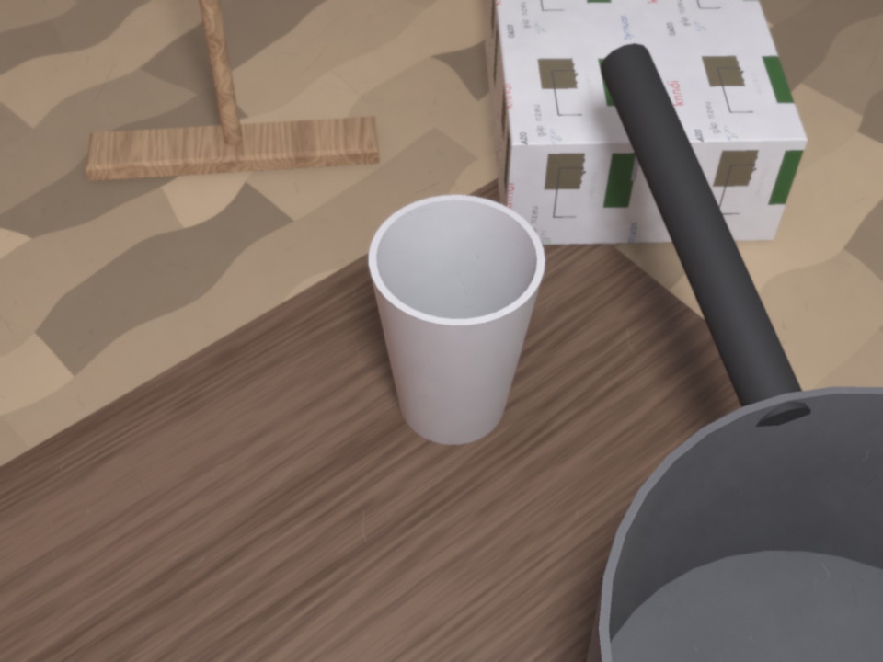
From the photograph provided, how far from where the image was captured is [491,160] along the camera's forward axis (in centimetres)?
64.7

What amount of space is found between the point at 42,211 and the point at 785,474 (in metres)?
0.408

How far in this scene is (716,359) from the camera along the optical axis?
0.559m

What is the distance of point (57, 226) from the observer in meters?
0.612

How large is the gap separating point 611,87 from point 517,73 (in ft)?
0.365

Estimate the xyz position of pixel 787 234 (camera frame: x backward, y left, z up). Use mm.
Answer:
(-613, -185, 51)

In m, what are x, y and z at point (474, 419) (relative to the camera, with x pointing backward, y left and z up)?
(-0.510, -0.014, -0.039)

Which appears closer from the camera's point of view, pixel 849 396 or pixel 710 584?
pixel 849 396

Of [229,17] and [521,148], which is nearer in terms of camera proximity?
[521,148]

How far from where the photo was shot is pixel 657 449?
52.6 centimetres

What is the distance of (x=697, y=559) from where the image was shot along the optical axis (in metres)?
0.478

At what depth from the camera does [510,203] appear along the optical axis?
1.904ft

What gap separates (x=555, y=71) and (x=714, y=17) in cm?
9.9

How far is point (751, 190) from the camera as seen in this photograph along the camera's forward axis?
57.9cm

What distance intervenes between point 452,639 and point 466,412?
97 millimetres

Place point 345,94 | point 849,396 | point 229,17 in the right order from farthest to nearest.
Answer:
point 229,17 > point 345,94 > point 849,396

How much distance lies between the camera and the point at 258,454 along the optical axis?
20.56 inches
